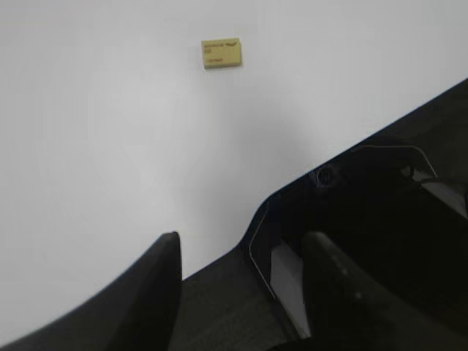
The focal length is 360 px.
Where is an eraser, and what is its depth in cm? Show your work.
Position in the image: (221, 53)
Edges: (202, 55), (241, 51)
Apparent size = sqrt((241 - 202)^2 + (55 - 51)^2) = 39 px
True size: about 3.3 cm
Distance from the camera = focal length * true size / apparent size = 360 * 3.3 / 39 = 30.5 cm
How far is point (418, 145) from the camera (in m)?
1.059
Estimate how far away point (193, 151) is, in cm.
31.1
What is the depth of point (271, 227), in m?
0.970
